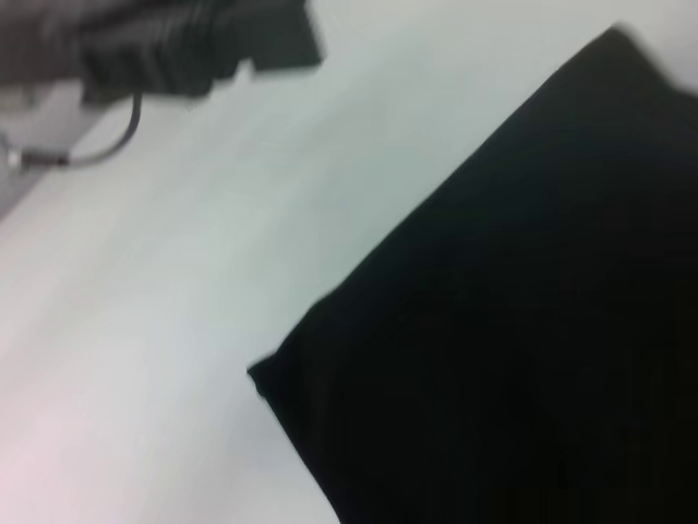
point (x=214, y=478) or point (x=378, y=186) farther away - Point (x=378, y=186)
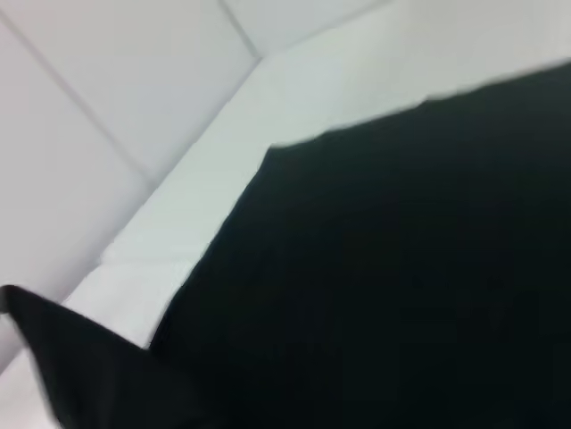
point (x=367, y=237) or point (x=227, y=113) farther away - Point (x=227, y=113)
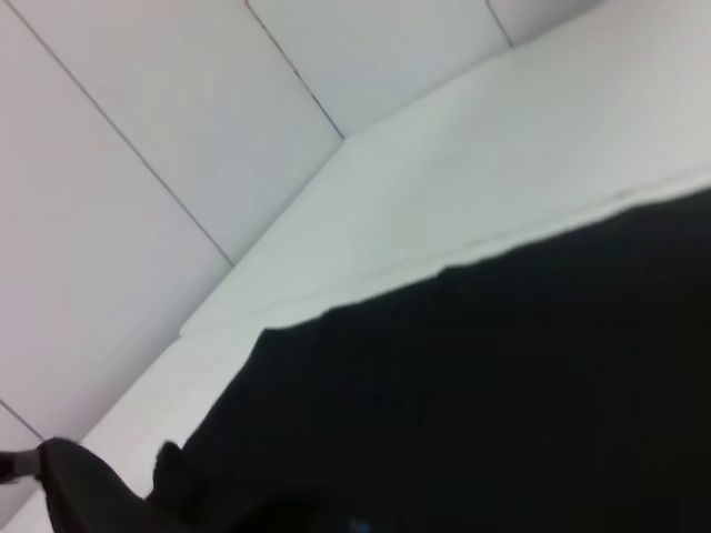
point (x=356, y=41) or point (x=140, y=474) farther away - Point (x=356, y=41)
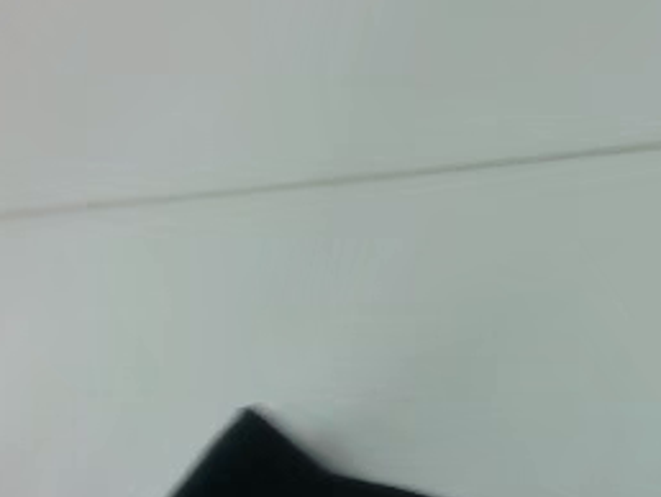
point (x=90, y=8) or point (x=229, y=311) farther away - Point (x=90, y=8)
